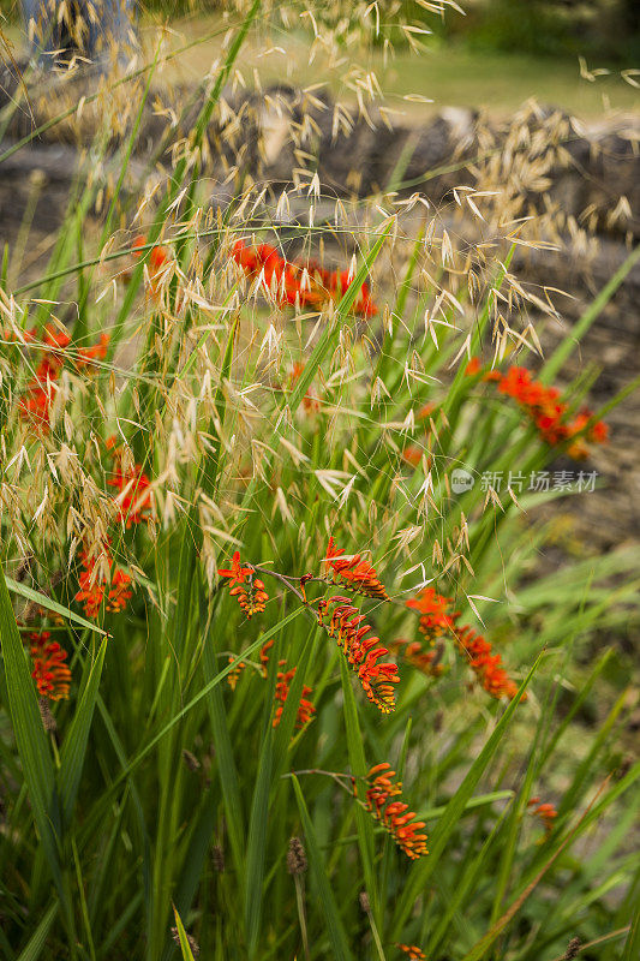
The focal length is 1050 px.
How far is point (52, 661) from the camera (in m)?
0.728
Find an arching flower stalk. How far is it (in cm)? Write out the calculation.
Pixel: (544, 409)
Edges: (472, 358), (604, 442)
Size in pixels = sqrt((604 - 472)**2 + (442 - 358)**2) = 156 px
Real size ~ 15.1 cm
Distance from the camera = focal length * real size / size in pixels = 1050 * 15.1 / 156 = 101.6 cm
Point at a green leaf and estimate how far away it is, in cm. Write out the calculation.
Pixel: (454, 811)
Edges: (394, 936), (540, 655)
Size in pixels = sqrt((540 - 394)**2 + (936 - 655)**2) = 317 px
Real size ~ 21.5 cm
Distance from the camera = focal length * real size / size in pixels = 1050 * 21.5 / 317 = 71.2 cm
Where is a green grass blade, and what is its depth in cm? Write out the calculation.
Pixel: (79, 739)
Edges: (65, 823), (106, 638)
Size in pixels = sqrt((106 - 65)**2 + (823 - 638)**2) = 189 px
Real size ~ 12.3 cm
Distance from the camera = focal length * real size / size in pixels = 1050 * 12.3 / 189 = 68.3 cm
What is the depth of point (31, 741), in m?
0.673
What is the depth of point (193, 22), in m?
0.918
